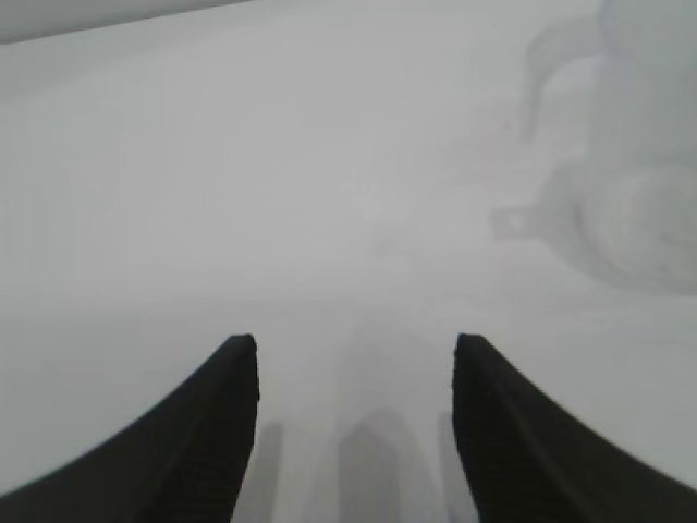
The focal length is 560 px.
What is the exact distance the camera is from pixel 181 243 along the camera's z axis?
22.5 centimetres

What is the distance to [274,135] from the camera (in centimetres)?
26.7

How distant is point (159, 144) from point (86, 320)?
0.344ft

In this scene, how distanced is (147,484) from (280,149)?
205mm

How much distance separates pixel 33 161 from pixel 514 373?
0.269 m

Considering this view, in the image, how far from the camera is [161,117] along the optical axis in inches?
11.55

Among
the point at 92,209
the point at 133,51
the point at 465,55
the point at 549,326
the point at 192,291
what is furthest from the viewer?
the point at 133,51

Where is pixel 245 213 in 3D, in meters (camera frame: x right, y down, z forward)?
(-0.045, -0.014, 0.233)

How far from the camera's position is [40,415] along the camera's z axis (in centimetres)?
18.0

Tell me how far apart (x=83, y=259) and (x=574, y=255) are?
18.7 centimetres

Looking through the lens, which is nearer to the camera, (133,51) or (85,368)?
(85,368)

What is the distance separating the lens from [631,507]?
0.064m

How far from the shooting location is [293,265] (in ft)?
0.686

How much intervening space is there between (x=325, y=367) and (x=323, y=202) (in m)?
0.077

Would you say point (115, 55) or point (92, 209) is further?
point (115, 55)

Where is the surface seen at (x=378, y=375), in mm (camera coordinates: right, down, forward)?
(7, 39, 173)

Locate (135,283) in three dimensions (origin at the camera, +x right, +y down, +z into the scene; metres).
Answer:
(-0.083, 0.014, 0.214)

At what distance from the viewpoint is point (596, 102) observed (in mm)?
249

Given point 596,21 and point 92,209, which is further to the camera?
point 596,21

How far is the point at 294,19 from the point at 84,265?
0.205 metres

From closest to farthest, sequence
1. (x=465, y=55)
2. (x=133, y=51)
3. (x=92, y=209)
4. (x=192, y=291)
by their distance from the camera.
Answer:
1. (x=192, y=291)
2. (x=92, y=209)
3. (x=465, y=55)
4. (x=133, y=51)

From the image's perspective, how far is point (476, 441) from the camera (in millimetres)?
105

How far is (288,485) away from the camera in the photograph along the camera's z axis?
15.4 centimetres
